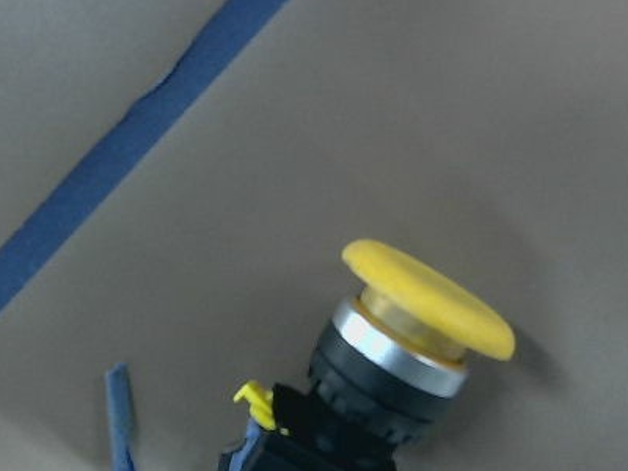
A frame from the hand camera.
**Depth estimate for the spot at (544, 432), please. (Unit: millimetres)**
It's 175 mm away.

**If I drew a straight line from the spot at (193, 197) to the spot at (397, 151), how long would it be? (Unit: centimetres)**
About 4.8 cm.

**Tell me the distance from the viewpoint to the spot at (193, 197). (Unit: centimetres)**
The depth is 16.7 cm.

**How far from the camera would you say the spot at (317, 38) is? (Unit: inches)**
It's 6.5 in away.

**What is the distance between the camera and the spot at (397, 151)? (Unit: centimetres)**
It's about 16.7 cm away.

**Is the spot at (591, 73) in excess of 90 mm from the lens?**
Yes

